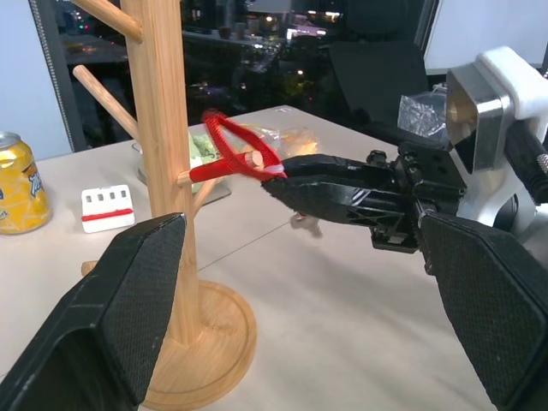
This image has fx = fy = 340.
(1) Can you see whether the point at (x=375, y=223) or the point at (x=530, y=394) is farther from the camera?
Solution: the point at (x=375, y=223)
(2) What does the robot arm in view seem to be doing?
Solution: It seems to be hanging a red loop on a peg of the wooden stand, or taking it off.
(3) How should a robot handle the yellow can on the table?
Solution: Grip it gently around its sides and keep it upright, so it isn't crushed or spilled.
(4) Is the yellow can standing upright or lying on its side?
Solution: Standing upright
